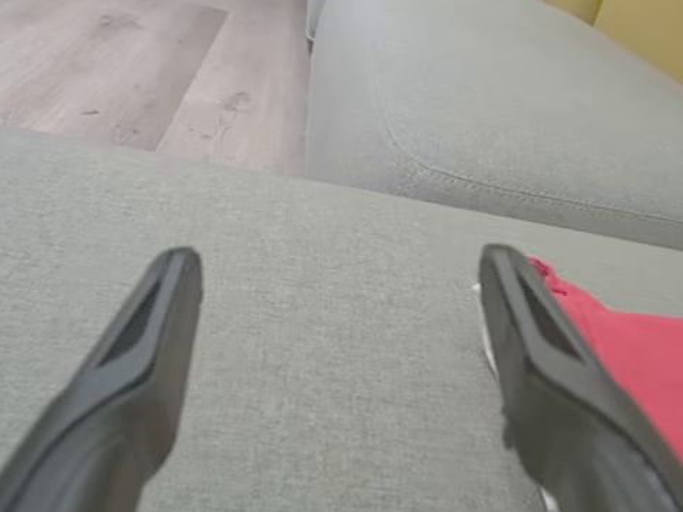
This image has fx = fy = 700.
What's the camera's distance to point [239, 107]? Approximately 1522 millimeters.
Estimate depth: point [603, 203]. It's roughly 602 millimeters from the lens.
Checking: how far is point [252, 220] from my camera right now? Depth: 353 millimeters.
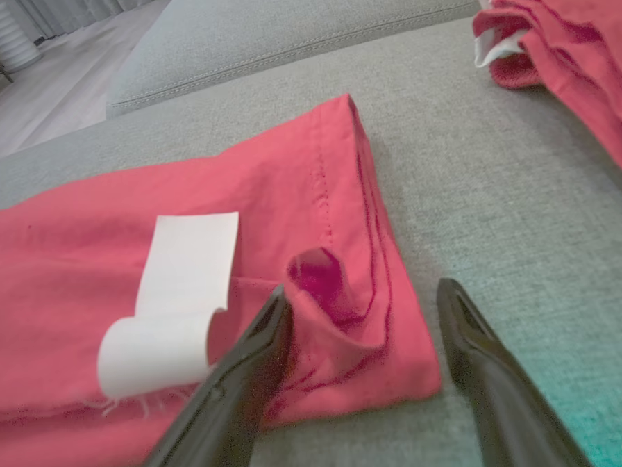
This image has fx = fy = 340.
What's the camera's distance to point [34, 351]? Approximately 107 millimeters.
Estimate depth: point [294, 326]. It's roughly 96 millimeters from the lens.
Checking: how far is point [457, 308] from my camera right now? Depth: 81 millimeters.
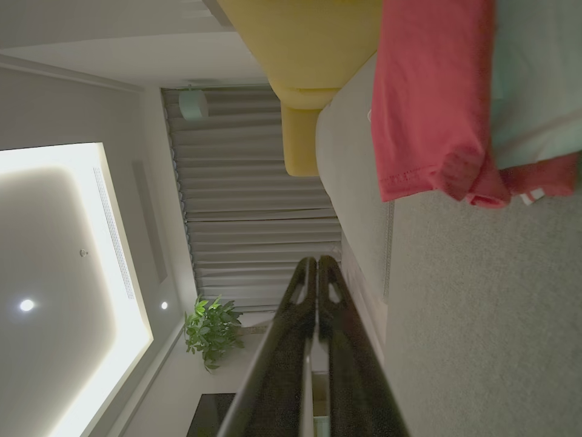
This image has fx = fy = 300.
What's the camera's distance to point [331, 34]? Approximately 627 millimeters.
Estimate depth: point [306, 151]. It's roughly 2836 millimeters from the lens.
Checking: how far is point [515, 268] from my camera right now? Depth: 150 millimeters.
